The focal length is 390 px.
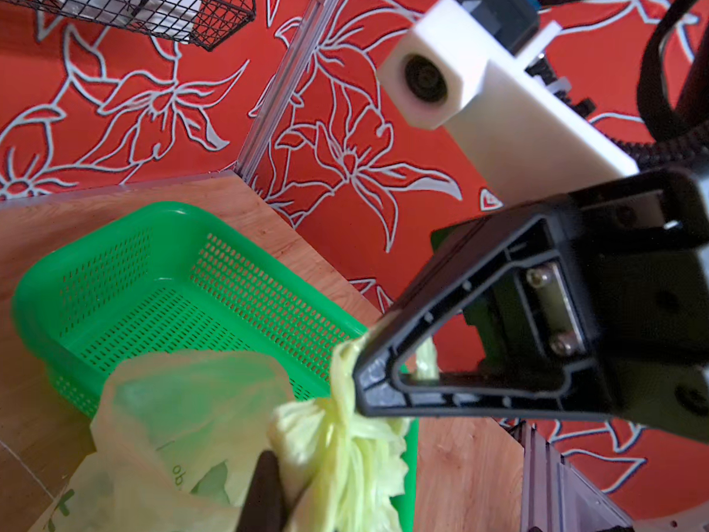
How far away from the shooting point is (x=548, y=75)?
0.16 m

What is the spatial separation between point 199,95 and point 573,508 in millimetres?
832

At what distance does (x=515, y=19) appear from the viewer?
0.15 meters

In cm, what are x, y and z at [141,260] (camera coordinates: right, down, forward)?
(-24.8, -0.6, 42.5)

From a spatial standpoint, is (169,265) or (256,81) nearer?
(169,265)

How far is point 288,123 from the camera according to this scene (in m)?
0.80

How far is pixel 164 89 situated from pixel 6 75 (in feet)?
0.69

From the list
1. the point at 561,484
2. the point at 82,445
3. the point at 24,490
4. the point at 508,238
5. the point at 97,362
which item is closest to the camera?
the point at 508,238

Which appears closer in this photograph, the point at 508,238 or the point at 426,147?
the point at 508,238

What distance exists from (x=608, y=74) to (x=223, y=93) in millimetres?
575

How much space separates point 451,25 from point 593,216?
7.9 cm

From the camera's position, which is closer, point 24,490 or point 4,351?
point 24,490

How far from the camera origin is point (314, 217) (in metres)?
0.83

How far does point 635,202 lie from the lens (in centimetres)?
14.0

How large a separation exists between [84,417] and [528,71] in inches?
15.72

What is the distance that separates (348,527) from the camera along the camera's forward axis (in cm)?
7.9

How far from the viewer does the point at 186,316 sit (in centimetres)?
46.4

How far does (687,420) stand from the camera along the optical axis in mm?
137

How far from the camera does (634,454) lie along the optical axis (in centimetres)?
71.8

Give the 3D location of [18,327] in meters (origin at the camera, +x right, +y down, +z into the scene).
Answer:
(-0.248, 0.043, 0.257)

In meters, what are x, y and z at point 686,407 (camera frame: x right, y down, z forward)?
(0.096, 0.039, 0.136)

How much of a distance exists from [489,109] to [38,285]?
337 millimetres

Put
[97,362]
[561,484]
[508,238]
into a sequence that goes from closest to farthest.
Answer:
[508,238] < [97,362] < [561,484]
